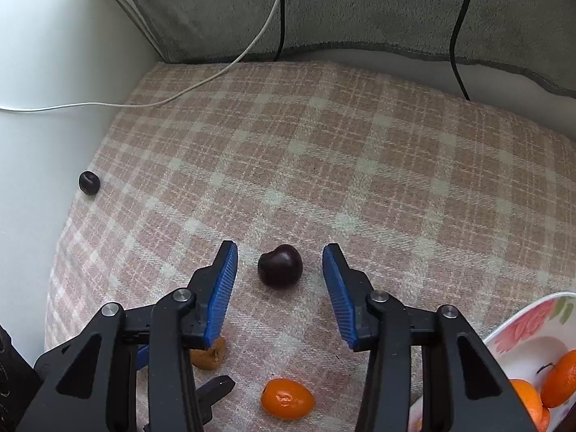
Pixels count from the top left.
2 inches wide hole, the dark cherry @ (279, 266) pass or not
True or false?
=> true
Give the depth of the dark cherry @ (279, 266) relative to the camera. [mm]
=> 121
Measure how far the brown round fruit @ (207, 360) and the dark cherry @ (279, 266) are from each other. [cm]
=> 7.2
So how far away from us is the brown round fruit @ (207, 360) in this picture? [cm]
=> 11.1
